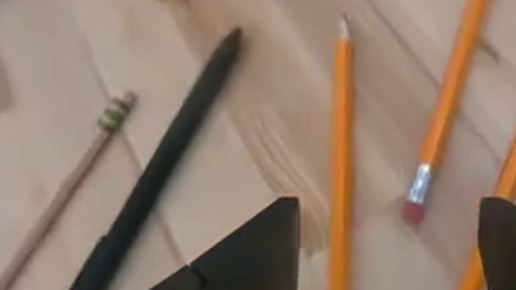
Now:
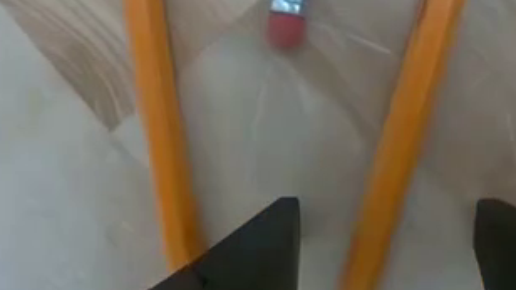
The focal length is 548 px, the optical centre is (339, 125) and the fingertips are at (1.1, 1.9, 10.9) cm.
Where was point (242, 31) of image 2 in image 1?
[389, 211]
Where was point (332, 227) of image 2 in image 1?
out of view
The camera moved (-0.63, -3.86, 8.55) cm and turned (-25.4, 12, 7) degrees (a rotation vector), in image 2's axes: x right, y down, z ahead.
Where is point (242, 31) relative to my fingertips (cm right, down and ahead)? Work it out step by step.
Match in image 1: (389, 211)
Lens distortion: small
Corrected for the turn = (389, 211) rotated by (25.4, -12, -7) degrees = (267, -37)
Parallax in y = -37 - 31 = -68 px
Pixels from centre = -37 - 125 = -162 px
Depth = (focal length · move down - pixels from centre · move ahead) / parallax = (548 · (-3.86) - (-162) · 8.55) / (-68) = (-2115.28 - (-1385.1)) / (-68) = -730.18 / (-68) = 10.7 cm
Right of the camera = (x - centre x) · depth / focal length = (242 - 339) · 10.7 / 548 = -1.9 cm
Down from the camera = (y - centre y) · depth / focal length = (31 - 125) · 10.7 / 548 = -1.8 cm
Offset = (right, down, depth) - fingertips = (-1.9, -1.8, 10.7) - (1.1, 1.9, 10.9) = (-3.0, -3.7, -0.2) cm
If I closed now, would that point be between the fingertips? no
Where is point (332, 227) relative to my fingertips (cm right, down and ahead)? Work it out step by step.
Match in image 1: out of view, so can't triangulate
Depth by eye ≈ 11.1 cm
Right of the camera = (x - centre x) · depth / focal length = (332 - 339) · 11.1 / 548 = -0.1 cm
Down from the camera = (y - centre y) · depth / focal length = (227 - 125) · 11.1 / 548 = 2.1 cm
Offset = (right, down, depth) - fingertips = (-0.1, 2.1, 11.1) - (1.1, 1.9, 10.9) = (-1.2, 0.2, 0.2) cm
If I closed now, would that point be between the fingertips? yes
